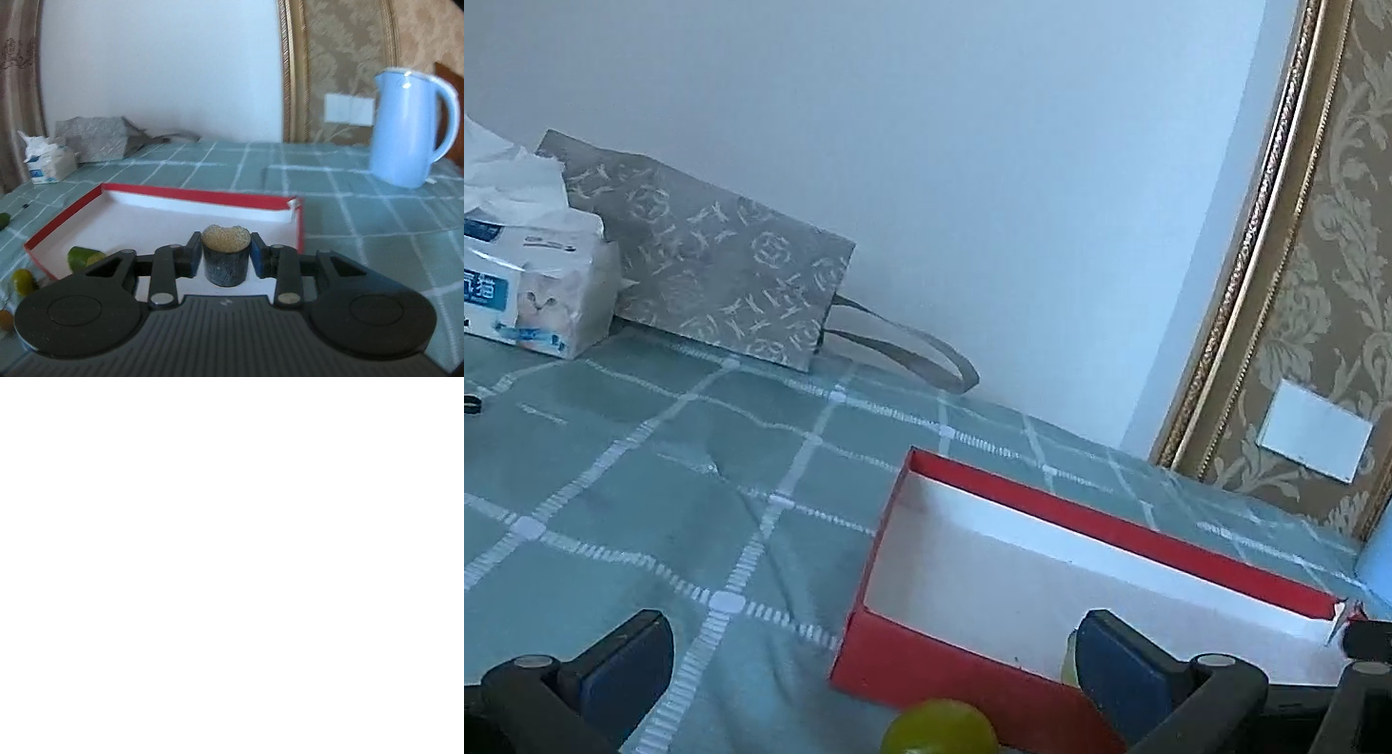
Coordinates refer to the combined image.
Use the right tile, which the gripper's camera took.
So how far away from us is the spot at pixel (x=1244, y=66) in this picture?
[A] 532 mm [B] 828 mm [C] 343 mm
B
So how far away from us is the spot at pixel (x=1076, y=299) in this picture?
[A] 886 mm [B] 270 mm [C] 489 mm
A
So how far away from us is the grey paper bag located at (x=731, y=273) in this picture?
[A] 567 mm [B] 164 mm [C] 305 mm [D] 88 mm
A
